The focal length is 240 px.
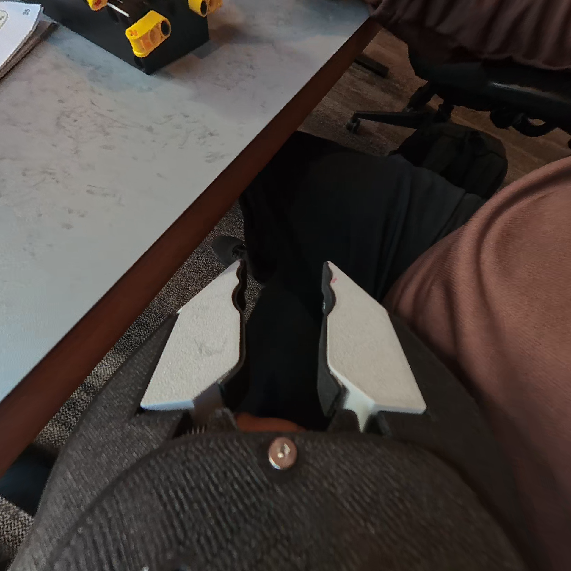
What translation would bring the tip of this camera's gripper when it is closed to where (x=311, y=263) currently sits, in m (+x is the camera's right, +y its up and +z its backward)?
(0.028, 0.010, -0.110)

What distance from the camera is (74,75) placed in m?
0.127

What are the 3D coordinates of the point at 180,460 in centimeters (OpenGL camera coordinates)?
(-2.1, -3.6, -4.9)

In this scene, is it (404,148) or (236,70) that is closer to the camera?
(236,70)

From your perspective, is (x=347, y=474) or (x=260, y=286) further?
(x=260, y=286)

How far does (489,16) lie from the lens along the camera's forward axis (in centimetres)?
19.4

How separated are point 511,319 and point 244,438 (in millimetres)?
121

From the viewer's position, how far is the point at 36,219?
0.311 ft

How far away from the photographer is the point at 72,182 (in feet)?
0.341

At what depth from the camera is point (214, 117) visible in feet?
0.439

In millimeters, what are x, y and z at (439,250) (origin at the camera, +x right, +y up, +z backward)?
(112, 26, -174)

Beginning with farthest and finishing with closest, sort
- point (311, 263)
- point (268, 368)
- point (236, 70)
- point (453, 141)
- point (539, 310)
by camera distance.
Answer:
point (453, 141)
point (311, 263)
point (268, 368)
point (236, 70)
point (539, 310)

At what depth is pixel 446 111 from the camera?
3.058ft

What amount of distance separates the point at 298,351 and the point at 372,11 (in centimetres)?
31.5

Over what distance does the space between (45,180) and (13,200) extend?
0.014 meters

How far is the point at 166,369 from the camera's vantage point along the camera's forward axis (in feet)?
0.234

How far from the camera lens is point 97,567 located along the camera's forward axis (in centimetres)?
3.7

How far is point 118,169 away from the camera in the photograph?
11.0 cm

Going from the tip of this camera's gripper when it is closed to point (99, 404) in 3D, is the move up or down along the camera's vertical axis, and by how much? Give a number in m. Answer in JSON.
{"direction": "down", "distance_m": 0.046}

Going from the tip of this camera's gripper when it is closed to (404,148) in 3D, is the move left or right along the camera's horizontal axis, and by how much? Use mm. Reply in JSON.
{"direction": "right", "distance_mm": 345}

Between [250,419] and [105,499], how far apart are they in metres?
0.056

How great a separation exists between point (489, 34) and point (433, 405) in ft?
1.013

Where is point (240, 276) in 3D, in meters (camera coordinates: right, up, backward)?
(-0.022, 0.004, -0.116)

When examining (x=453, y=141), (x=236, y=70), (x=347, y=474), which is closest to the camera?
(x=347, y=474)

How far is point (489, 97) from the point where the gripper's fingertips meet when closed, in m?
0.267

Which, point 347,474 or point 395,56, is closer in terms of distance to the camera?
point 347,474
